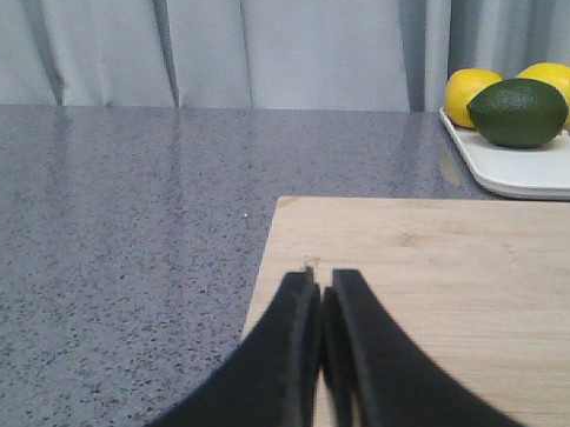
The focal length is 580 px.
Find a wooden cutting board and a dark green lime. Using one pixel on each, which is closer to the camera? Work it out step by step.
Wooden cutting board: at (557, 306), depth ≈ 26.9 cm
Dark green lime: at (517, 112), depth ≈ 51.3 cm
Comparison: 26.9 < 51.3
Closer: wooden cutting board
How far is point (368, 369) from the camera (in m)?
0.079
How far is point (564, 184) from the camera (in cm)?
45.9
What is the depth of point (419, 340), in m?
0.242
